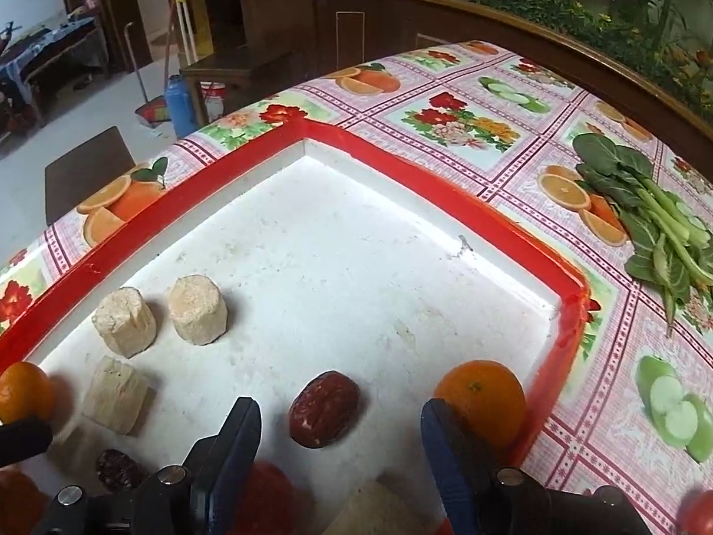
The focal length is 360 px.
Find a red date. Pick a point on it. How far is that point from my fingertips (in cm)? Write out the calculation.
Where the fingertips would meet: at (339, 412), depth ≈ 12.9 cm
Red date: at (324, 407), depth ≈ 12.7 cm
Ahead = object depth - fingertip depth = 12.7 - 12.9 = -0.2 cm
Right of the fingertips ≈ -0.5 cm
Down from the fingertips ≈ -0.2 cm
Distance = √(ahead² + right² + down²) = √((-0.2)² + (-0.5)² + (-0.2)²) = 0.6 cm
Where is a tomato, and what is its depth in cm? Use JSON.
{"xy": [266, 516], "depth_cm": 10.1}
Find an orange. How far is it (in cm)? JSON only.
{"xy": [481, 391], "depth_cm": 11.6}
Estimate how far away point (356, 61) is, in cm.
112.0
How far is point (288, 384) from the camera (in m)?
0.150
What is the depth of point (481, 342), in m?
0.159
